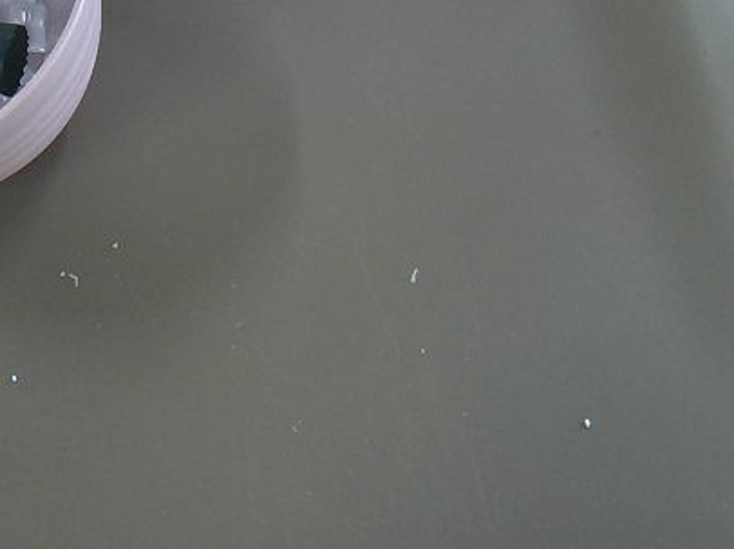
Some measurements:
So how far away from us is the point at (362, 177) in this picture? 420 millimeters
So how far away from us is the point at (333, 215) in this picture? 413 millimeters
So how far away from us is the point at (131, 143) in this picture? 427 millimeters
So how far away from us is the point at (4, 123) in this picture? 326 millimeters
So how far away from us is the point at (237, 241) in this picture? 409 millimeters
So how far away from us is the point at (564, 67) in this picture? 439 millimeters
